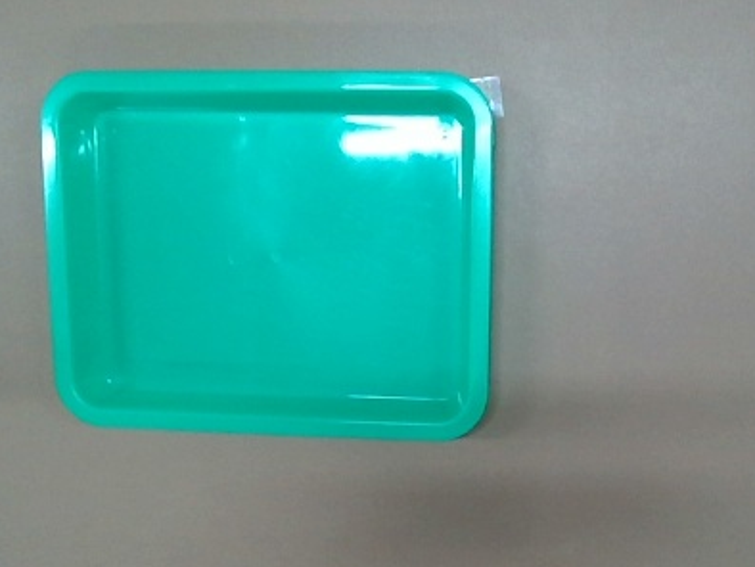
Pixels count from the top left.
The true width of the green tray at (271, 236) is 32.8 cm.
